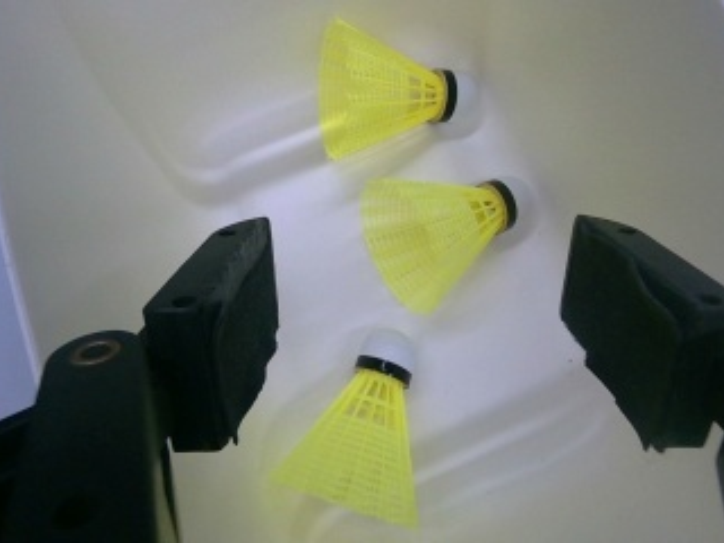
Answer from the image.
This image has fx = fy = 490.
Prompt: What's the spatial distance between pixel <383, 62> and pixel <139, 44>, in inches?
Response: That's roughly 4.0 in.

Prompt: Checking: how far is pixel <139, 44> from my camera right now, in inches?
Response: About 8.0 in.

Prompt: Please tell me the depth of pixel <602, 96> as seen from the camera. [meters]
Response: 0.174 m, roughly.

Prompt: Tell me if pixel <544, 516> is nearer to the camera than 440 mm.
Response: yes

